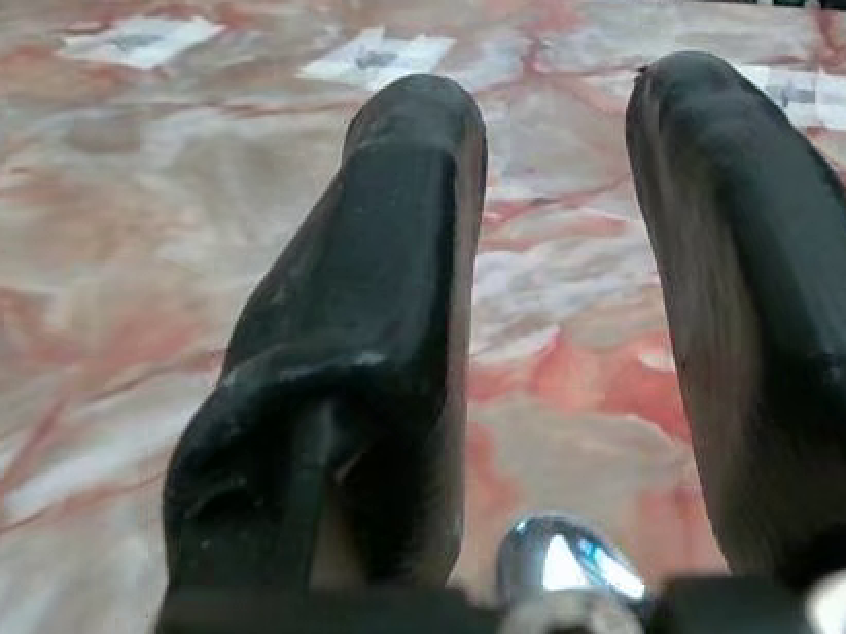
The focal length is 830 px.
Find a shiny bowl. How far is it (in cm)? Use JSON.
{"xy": [573, 560], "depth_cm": 23.1}
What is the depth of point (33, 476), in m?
0.28
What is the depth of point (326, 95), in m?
0.58
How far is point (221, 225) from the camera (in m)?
0.43
